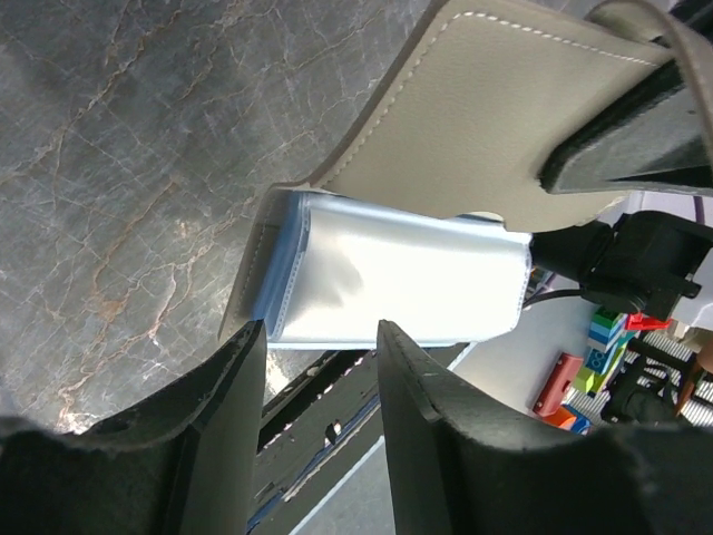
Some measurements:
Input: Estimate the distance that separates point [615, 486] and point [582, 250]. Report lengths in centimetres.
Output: 46.6
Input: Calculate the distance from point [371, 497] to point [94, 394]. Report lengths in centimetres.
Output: 34.7
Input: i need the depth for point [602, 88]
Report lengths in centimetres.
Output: 11.0
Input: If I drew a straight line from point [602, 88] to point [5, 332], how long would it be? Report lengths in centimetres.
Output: 22.9
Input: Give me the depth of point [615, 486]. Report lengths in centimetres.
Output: 3.3
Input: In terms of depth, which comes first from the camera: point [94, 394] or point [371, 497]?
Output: point [94, 394]
